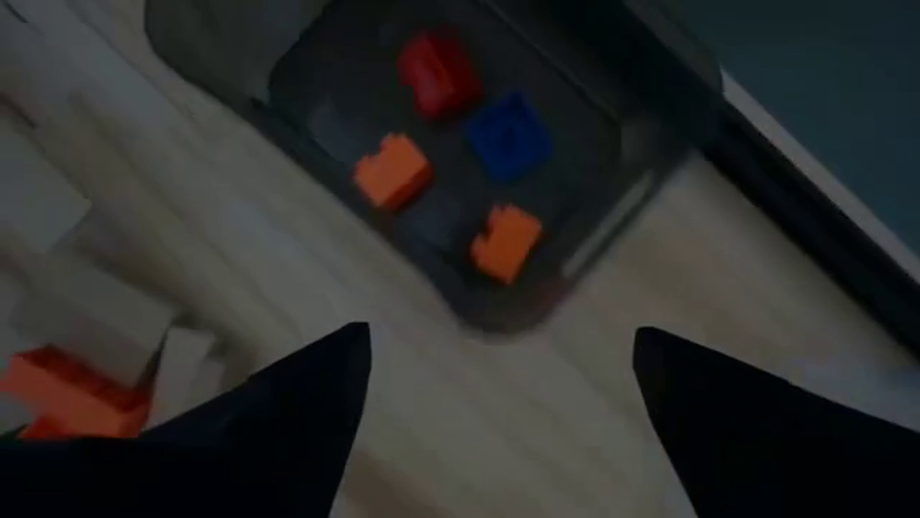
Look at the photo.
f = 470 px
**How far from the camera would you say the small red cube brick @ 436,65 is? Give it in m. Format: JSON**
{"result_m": 0.218}

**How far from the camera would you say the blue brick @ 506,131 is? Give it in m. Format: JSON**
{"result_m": 0.226}

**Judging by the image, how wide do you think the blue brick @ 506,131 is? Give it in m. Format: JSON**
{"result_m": 0.033}

